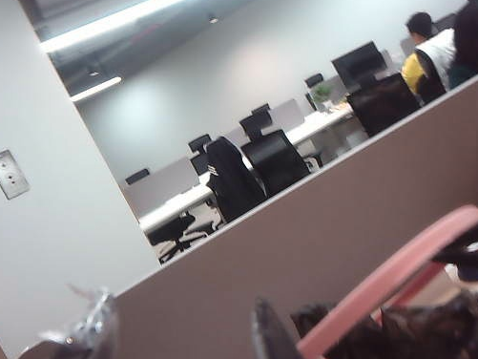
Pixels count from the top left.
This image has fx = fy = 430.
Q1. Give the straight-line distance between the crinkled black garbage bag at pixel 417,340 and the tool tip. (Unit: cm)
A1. 32.2

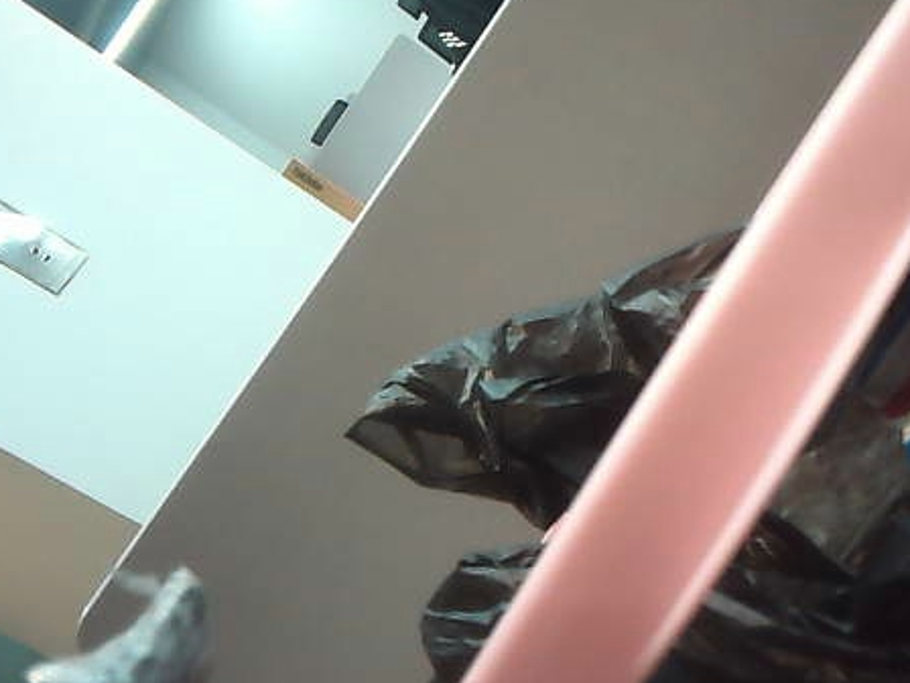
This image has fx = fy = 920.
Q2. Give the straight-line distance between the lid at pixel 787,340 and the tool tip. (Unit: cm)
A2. 5.1

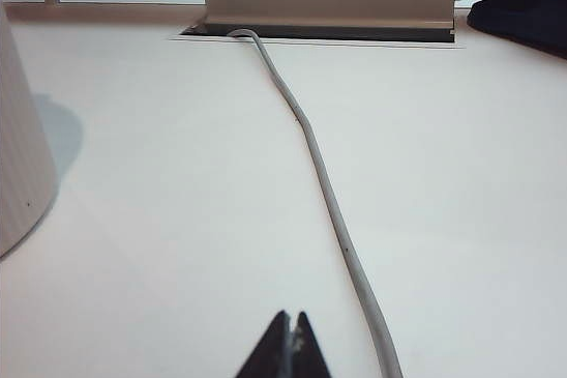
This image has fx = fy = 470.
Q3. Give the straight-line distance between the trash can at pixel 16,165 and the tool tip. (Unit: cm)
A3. 28.1

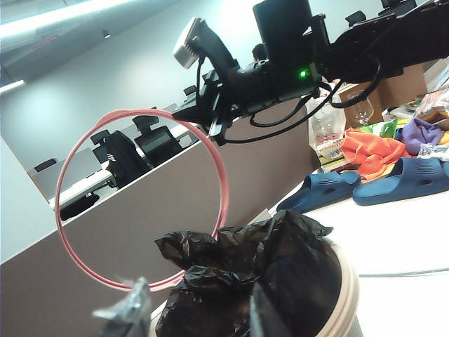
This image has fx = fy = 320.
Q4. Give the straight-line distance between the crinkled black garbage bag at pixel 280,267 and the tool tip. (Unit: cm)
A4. 22.8

